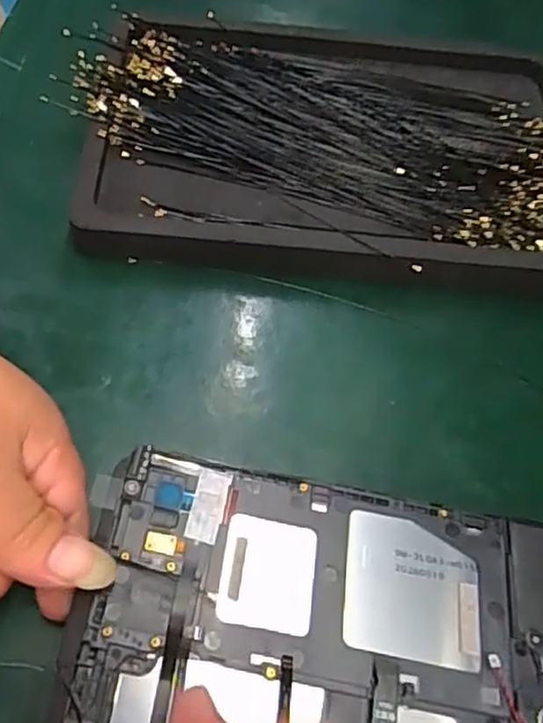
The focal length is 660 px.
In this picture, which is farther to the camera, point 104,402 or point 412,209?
point 412,209

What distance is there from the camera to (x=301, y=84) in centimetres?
32.9

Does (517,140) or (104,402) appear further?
(517,140)

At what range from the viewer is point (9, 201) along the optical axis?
0.975 feet

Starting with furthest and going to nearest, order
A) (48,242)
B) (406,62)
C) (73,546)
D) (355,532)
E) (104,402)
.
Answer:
(406,62) → (48,242) → (104,402) → (355,532) → (73,546)

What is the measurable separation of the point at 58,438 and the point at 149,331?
7.8cm

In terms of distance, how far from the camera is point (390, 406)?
276mm

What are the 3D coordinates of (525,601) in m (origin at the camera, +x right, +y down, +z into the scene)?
(0.077, 0.073, 0.221)

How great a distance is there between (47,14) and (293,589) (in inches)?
12.91

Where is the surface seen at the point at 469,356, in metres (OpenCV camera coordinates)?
(0.082, -0.003, 0.289)

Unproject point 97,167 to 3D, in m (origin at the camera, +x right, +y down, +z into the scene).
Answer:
(-0.083, -0.093, 0.305)

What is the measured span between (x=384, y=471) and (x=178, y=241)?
12.5 centimetres

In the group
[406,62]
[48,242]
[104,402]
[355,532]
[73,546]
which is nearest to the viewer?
[73,546]

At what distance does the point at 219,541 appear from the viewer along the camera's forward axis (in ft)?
0.716

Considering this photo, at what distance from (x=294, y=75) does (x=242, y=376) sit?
0.547 feet

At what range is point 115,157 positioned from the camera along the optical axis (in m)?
0.303

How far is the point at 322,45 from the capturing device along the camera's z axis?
34.7 cm

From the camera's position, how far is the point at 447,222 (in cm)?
30.2

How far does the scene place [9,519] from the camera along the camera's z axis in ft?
0.639

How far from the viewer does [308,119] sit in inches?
12.47

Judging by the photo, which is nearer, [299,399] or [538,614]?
[538,614]

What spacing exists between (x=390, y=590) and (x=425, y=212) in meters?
0.165

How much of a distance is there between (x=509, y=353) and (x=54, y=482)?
19.1cm
